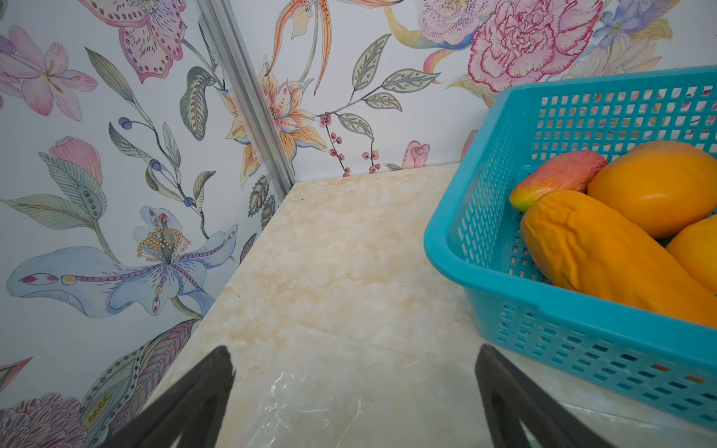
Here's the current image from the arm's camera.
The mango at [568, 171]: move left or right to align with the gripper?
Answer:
Left.
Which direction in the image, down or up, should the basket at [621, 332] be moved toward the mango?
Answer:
Up.
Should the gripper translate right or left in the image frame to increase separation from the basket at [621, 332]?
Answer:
Left.
